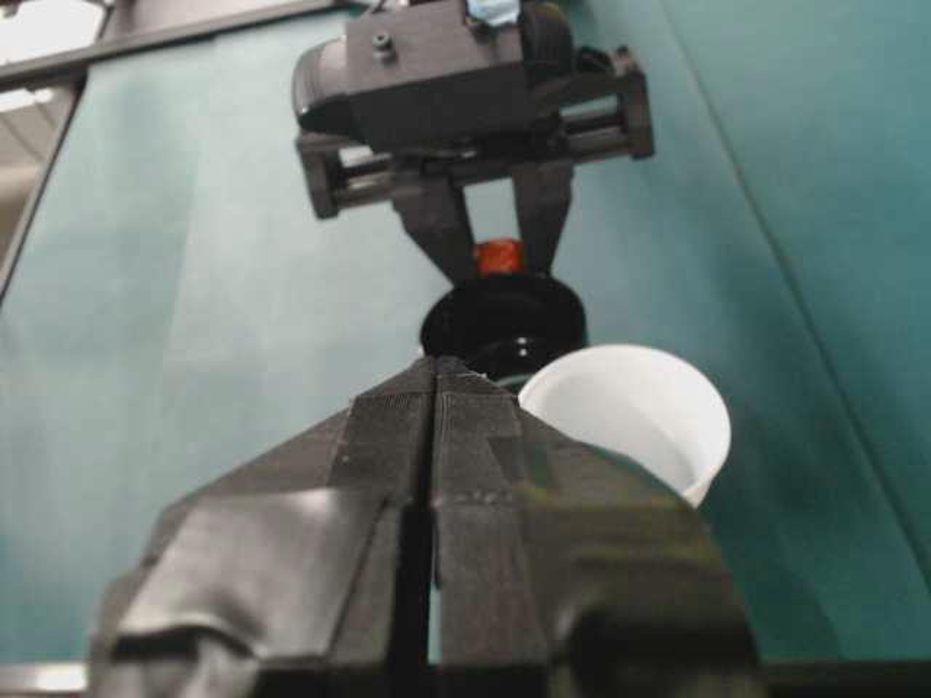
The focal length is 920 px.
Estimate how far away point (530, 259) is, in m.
0.425
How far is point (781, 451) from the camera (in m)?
0.402
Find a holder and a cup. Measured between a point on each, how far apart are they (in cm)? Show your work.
Holder: pixel (502, 327), depth ≈ 44.0 cm
Cup: pixel (626, 415), depth ≈ 37.9 cm
Gap in the image plane ≈ 6.4 cm
Depth gap = 44.0 − 37.9 = 6.1 cm
Total distance = √(gap in the image plane² + depth gap²) = √(6.4² + 6.1²) = 8.8 cm
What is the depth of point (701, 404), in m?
0.346
